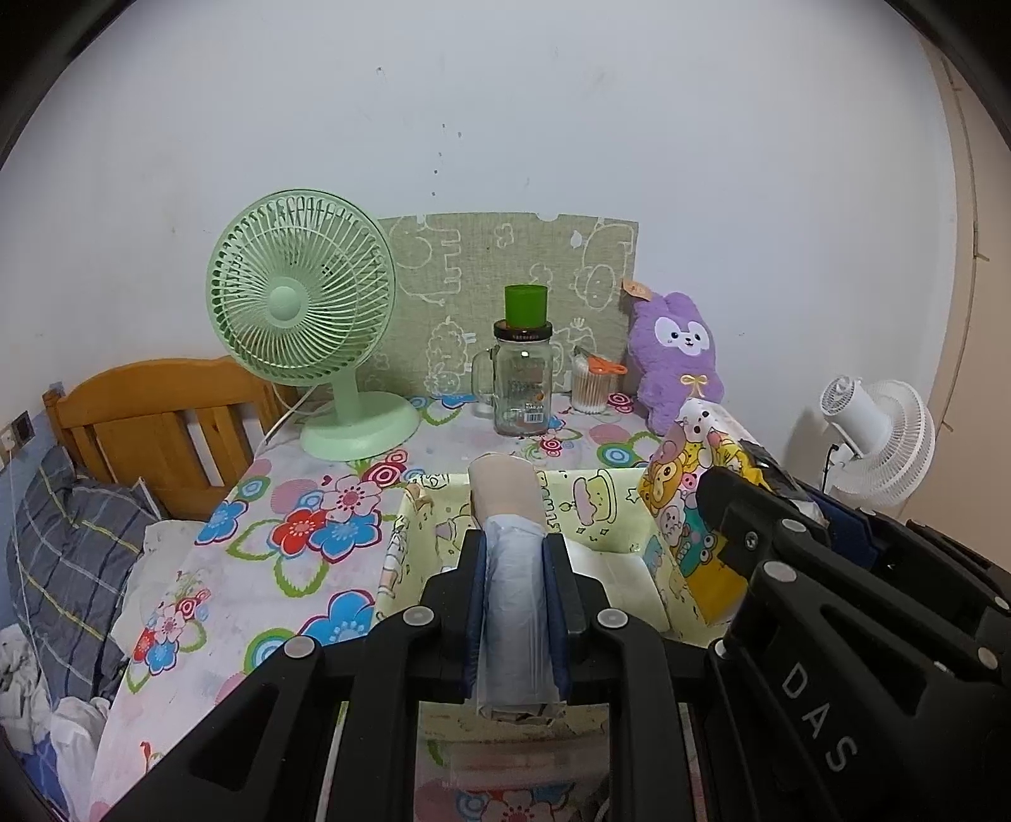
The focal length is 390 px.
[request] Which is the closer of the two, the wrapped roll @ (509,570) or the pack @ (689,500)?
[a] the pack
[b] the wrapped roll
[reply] b
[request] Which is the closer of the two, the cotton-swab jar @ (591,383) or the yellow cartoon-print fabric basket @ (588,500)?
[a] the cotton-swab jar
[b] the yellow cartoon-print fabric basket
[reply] b
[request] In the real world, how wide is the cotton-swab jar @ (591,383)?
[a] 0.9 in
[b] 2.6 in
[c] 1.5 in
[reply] b
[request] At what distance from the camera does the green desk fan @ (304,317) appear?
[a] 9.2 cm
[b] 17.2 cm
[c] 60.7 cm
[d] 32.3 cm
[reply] d
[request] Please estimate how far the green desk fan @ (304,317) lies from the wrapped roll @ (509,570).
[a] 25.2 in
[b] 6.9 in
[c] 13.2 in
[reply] c
